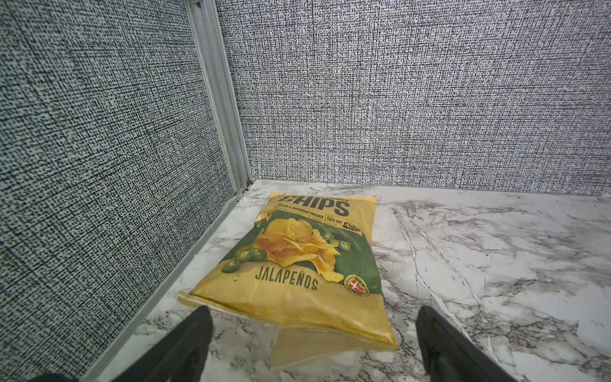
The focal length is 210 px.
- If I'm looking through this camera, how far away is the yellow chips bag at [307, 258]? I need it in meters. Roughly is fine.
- Looks like 0.23 meters.
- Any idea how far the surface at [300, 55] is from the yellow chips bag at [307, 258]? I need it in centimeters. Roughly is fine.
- I'd say 41 centimeters.
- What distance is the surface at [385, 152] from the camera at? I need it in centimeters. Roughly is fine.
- Estimated at 52 centimeters.
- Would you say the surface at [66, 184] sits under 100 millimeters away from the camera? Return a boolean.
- false
